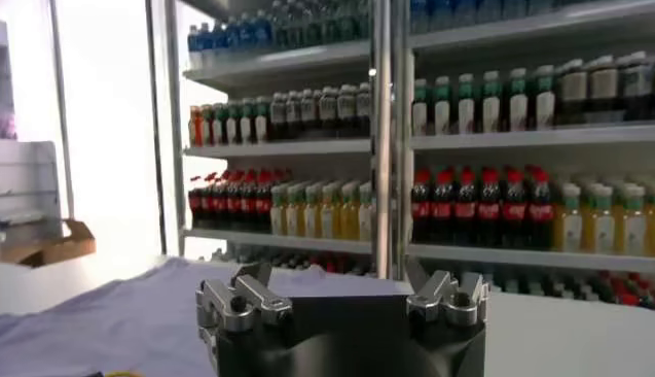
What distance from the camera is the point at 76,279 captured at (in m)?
0.51

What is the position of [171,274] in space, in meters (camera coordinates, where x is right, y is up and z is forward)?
(-0.241, -0.133, 0.521)

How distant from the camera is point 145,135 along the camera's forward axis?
2.10 meters

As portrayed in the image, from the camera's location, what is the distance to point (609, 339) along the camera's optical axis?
1.334 feet

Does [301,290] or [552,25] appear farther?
[552,25]

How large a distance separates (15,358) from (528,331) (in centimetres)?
57.2

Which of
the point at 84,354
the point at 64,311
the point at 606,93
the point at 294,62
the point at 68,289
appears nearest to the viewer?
the point at 84,354

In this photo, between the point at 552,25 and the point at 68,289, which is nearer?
the point at 68,289

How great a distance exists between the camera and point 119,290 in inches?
18.14

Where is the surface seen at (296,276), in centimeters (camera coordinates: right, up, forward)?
(-4.9, -14.0, 53.8)

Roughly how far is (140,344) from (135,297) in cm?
10.4

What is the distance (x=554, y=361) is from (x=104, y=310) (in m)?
0.53

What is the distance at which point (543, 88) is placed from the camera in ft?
2.09

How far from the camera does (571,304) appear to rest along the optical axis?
48.2cm

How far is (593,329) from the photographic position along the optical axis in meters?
0.43

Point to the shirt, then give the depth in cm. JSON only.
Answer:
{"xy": [121, 319], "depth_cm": 40.0}

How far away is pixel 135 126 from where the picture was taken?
2.12 m

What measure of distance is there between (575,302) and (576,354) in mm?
133
